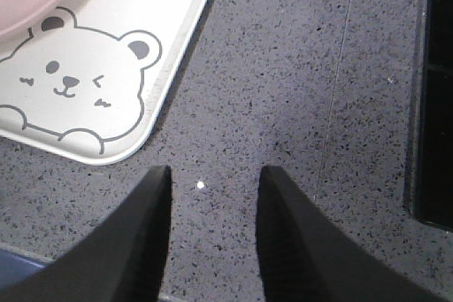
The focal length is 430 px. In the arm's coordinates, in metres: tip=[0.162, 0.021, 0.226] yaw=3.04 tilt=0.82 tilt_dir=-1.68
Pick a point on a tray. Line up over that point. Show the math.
Tray: at (73, 89)
Going straight down, the gripper lands at: (208, 249)
Gap right in the image ≈ -0.094 m
Gap up in the image ≈ 0.103 m
Image right, in the arm's axes = (cos(yaw), sin(yaw)) = (cos(3.04), sin(3.04)) = (-0.995, 0.101)
Image up, in the arm's axes = (-sin(yaw), cos(yaw)) = (-0.101, -0.995)
Move = gap right × image right + gap up × image up = -0.094 × (-0.995, 0.101) + 0.103 × (-0.101, -0.995) = (0.083, -0.112) m
Target = tip + move = (0.162, 0.021) + (0.083, -0.112) = (0.245, -0.091) m
Distance to move = √(0.083² + (-0.112)²) = 0.139 m
Lined up already (within 0.02 m)? 0.139 ≥ 0.02, so no
